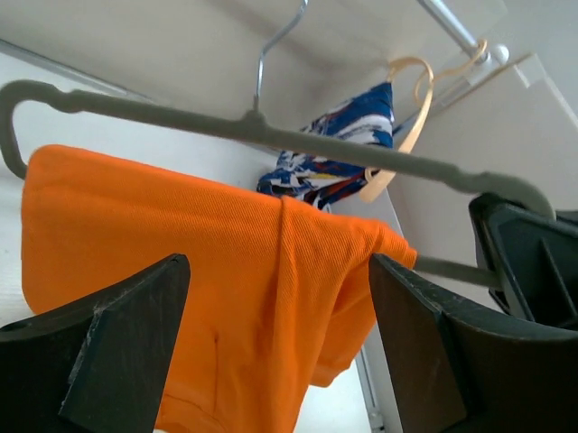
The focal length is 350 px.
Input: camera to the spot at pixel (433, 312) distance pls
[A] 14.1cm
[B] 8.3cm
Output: B
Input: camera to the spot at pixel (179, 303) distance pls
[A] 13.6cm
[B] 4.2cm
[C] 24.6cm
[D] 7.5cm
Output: A
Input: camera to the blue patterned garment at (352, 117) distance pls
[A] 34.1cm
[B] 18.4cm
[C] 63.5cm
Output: C
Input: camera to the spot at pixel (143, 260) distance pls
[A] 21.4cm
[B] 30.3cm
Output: A
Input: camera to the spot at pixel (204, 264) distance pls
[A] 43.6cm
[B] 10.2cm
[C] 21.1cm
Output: C
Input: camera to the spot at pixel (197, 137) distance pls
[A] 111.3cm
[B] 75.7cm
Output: B
